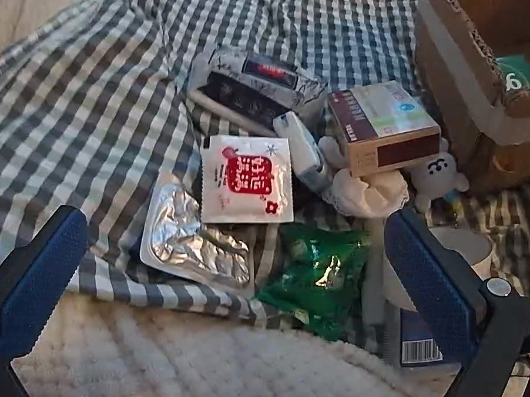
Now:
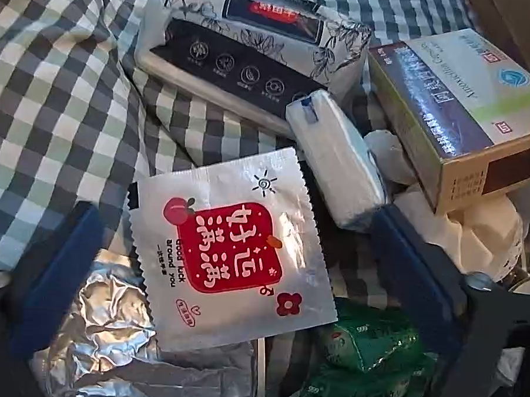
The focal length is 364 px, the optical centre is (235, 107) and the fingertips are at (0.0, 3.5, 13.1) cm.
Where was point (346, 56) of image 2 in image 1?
[310, 96]
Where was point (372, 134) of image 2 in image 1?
[322, 138]
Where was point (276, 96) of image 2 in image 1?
[270, 118]
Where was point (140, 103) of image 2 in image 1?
[190, 119]
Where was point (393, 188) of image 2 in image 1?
[334, 168]
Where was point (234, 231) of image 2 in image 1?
[254, 167]
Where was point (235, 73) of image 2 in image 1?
[247, 105]
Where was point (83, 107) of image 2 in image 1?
[166, 114]
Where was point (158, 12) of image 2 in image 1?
[203, 66]
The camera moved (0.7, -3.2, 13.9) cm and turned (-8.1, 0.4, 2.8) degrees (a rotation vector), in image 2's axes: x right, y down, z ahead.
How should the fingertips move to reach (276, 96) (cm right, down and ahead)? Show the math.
Same point in image 1: (270, 118)
Lens distortion: small
Without the rotation = (270, 118) rotated by (8.1, -0.4, -2.8) degrees = (267, 65)
Shift in y = 65 - 96 = -31 px
Pixels from centre = 65 - 107 = -42 px
Depth = (focal length * move down - pixels from centre * move ahead) / shift = (364 * (-3.2) - (-42) * 13.9) / (-31) = (-1164.8 - (-583.8)) / (-31) = -581 / (-31) = 18.7 cm
Right of the camera = (x - centre x) * depth / focal length = (276 - 235) * 18.7 / 364 = 2.1 cm
Down from the camera = (y - centre y) * depth / focal length = (96 - 107) * 18.7 / 364 = -0.6 cm
From the fingertips = (right, down, depth) - fingertips = (2.1, -0.6, 18.7) - (0.0, 3.5, 13.1) = (2.1, -4.1, 5.6) cm
Would closing now pinch that exact spot? no
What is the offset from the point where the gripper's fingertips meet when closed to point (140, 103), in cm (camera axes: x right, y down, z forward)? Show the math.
Same point in image 1: (190, 119)
Lens distortion: small
Without the rotation = (190, 119) rotated by (8.1, -0.4, -2.8) degrees = (187, 70)
Shift in x = 187 - 140 = 47 px
Pixels from centre = 187 - 235 = -48 px
Depth = (focal length * move right - pixels from centre * move ahead) / shift = (364 * 0.7 - (-48) * 13.9) / 47 = (254.8 - (-667.2)) / 47 = 922 / 47 = 19.6 cm
Right of the camera = (x - centre x) * depth / focal length = (140 - 235) * 19.6 / 364 = -5.1 cm
Down from the camera = (y - centre y) * depth / focal length = (103 - 107) * 19.6 / 364 = -0.2 cm
From the fingertips = (right, down, depth) - fingertips = (-5.1, -0.2, 19.6) - (0.0, 3.5, 13.1) = (-5.1, -3.7, 6.5) cm
Would closing now pinch that exact spot? no
